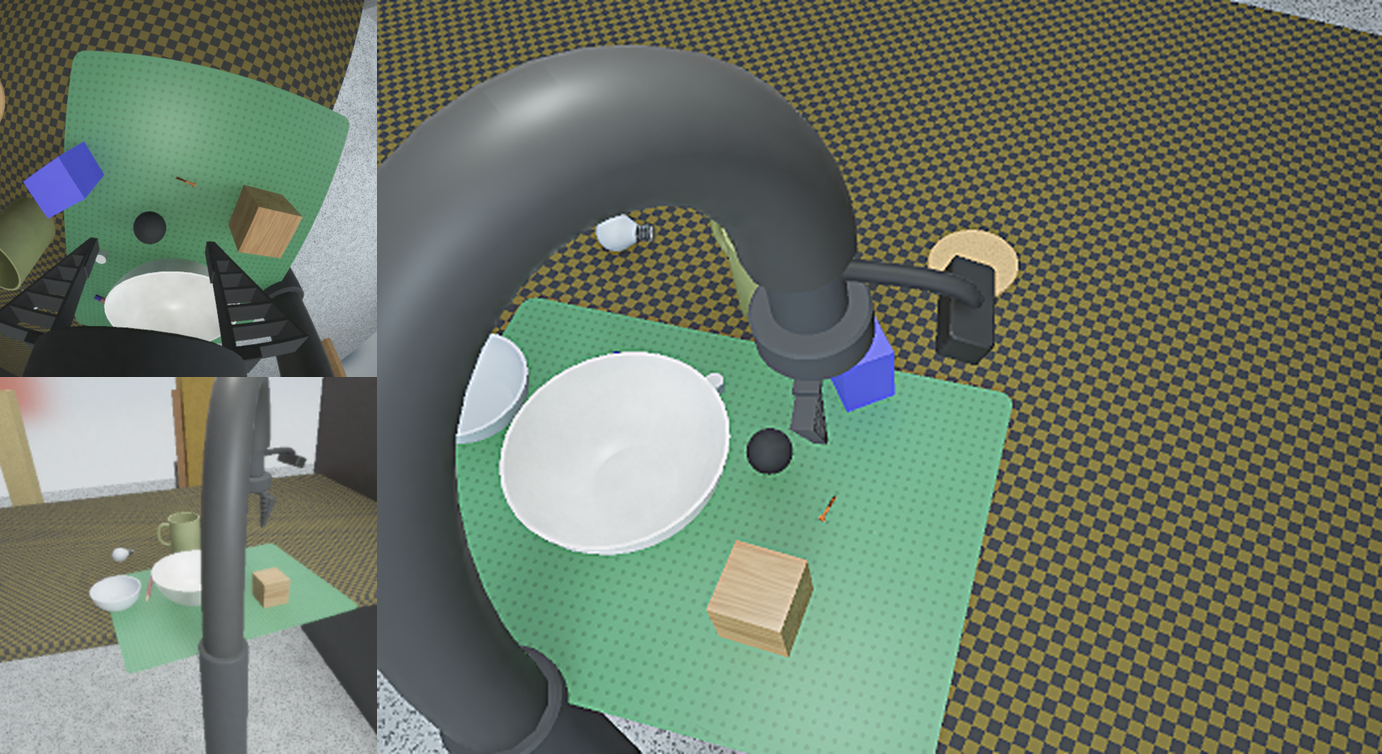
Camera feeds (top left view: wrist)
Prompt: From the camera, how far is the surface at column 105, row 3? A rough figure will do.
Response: approximately 18 cm

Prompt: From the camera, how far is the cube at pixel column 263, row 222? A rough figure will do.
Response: approximately 23 cm

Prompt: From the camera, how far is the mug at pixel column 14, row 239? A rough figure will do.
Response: approximately 20 cm

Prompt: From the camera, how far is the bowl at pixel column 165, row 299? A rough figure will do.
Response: approximately 34 cm

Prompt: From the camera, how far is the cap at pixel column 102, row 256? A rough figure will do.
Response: approximately 29 cm

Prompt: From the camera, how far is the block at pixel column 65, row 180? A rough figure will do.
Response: approximately 19 cm

